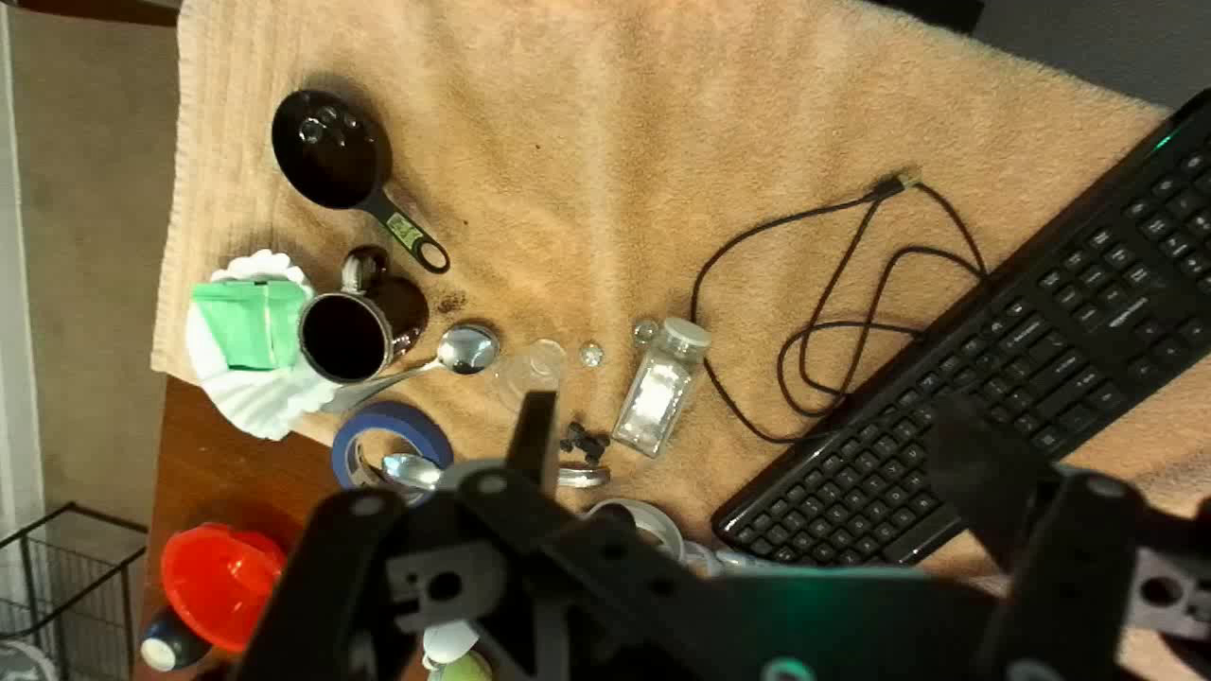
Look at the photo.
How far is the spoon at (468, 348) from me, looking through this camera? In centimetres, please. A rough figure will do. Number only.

58

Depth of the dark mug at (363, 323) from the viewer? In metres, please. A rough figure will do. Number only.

0.54

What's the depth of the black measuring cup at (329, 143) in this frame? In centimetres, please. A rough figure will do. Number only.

56

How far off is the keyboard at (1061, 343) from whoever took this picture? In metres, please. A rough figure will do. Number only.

0.48

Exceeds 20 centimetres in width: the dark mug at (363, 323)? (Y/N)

N

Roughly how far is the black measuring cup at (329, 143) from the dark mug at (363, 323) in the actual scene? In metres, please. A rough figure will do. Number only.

0.15

